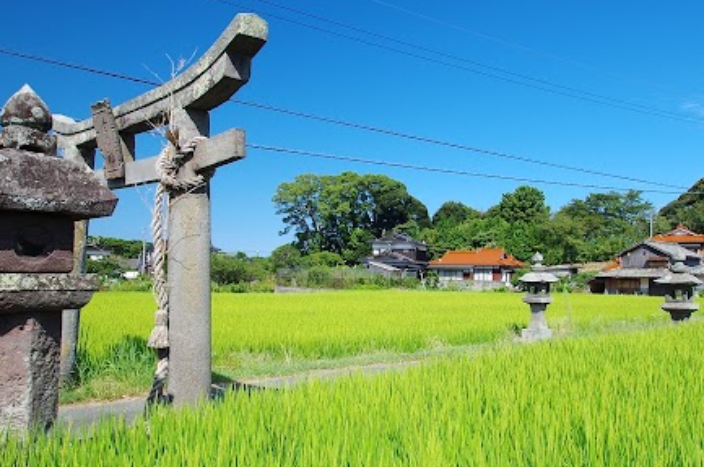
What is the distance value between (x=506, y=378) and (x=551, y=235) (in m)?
49.8

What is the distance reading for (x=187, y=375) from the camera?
467 cm

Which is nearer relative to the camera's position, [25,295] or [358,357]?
[25,295]

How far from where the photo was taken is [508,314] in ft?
60.9

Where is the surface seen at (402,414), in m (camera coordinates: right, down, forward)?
(0.30, 1.05, 3.45)

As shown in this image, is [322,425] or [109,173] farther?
[109,173]

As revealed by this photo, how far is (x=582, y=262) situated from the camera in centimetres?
5100

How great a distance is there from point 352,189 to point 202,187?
5864cm

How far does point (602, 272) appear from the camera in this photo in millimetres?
44086

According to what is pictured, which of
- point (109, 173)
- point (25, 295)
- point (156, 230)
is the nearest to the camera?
point (25, 295)

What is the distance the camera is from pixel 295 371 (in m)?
8.52

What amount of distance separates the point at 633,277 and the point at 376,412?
142 ft

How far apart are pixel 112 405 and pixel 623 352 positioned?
572cm

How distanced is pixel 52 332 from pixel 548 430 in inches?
102

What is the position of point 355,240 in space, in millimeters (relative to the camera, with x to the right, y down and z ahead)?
(542, 672, 60126)

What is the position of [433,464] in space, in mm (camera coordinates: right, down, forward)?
(328, 911, 2333)

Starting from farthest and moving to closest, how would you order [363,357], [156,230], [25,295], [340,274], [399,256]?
[399,256]
[340,274]
[363,357]
[156,230]
[25,295]

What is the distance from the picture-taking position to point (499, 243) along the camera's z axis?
184 ft

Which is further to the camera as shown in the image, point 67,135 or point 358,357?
point 358,357

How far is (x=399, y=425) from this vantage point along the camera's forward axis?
3.19 metres

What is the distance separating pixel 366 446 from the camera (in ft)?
8.85

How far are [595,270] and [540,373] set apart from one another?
149 ft

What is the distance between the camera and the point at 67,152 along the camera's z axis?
713cm
